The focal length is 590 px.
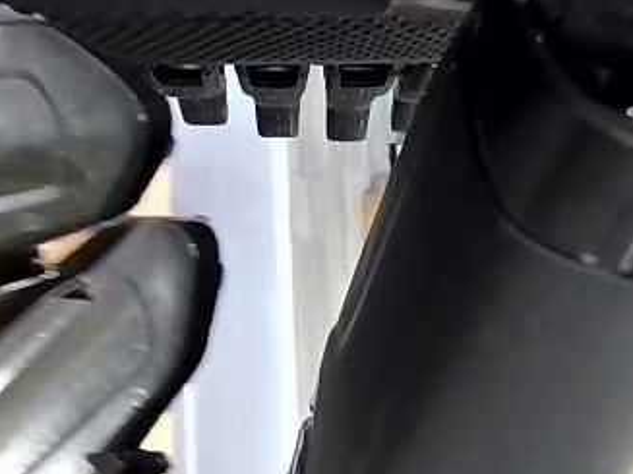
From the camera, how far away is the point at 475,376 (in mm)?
61

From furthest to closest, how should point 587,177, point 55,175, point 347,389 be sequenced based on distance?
point 55,175 → point 347,389 → point 587,177

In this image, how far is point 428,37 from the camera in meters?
0.077

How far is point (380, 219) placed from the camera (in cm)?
6.9

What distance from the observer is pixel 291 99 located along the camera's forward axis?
5.75 inches

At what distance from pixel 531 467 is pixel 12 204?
27.7 cm

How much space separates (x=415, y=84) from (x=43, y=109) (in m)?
0.231

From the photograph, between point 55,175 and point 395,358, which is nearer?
point 395,358

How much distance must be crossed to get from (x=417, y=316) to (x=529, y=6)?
0.033 meters

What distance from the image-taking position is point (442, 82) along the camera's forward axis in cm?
5.9

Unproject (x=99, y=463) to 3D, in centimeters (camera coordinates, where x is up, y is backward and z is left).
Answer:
(-11.3, -31.1, 10.9)

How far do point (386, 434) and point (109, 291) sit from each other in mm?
272

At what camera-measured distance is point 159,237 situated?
354 mm

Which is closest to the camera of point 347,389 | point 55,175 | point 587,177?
point 587,177

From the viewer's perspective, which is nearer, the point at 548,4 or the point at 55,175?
the point at 548,4

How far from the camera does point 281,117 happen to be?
159 mm

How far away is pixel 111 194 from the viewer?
33.4 cm

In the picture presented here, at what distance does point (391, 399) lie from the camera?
0.067 m

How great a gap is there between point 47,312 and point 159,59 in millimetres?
228

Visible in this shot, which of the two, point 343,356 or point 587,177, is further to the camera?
point 343,356

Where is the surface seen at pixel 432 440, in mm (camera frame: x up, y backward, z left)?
(-22, -66, -13)

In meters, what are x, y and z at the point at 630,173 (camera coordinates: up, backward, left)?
(0.005, -0.048, -0.026)
